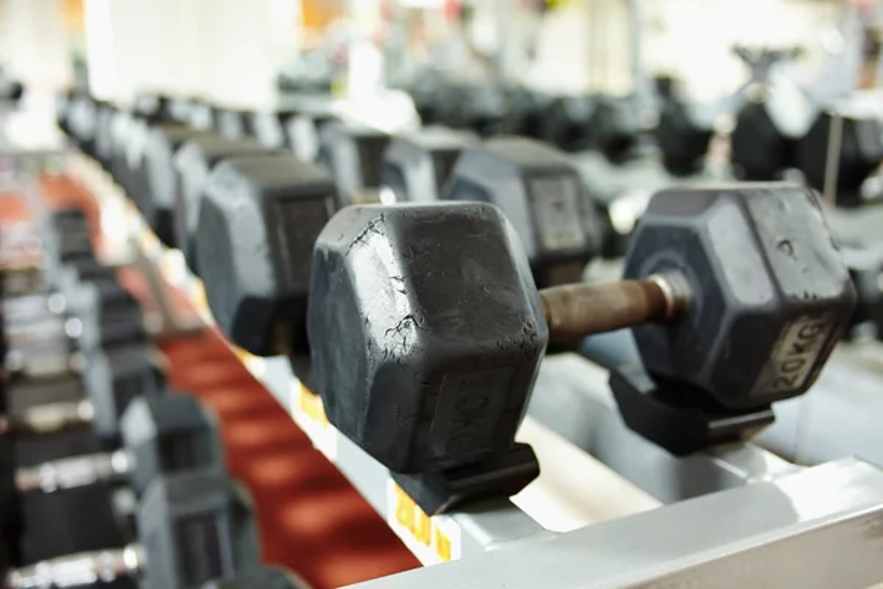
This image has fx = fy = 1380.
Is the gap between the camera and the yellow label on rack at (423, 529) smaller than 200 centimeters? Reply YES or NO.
YES.
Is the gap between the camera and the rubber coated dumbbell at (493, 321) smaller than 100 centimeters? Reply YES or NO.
YES.
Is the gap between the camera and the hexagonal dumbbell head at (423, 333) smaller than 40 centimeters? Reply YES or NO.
NO.
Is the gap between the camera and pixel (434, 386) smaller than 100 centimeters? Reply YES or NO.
YES.
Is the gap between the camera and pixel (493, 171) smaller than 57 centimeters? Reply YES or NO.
NO.
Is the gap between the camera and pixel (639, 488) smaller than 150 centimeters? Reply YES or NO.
YES.
